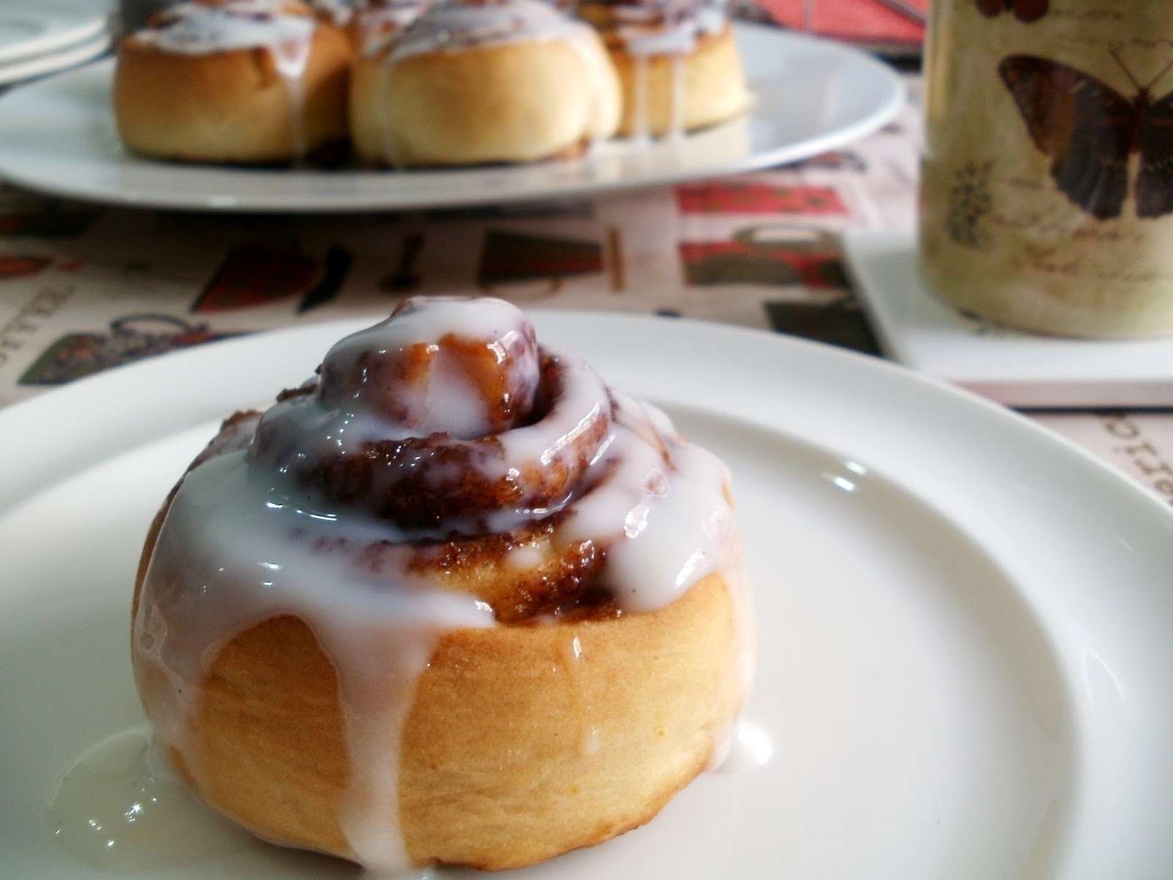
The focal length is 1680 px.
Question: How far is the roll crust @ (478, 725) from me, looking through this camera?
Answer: about 214 millimetres

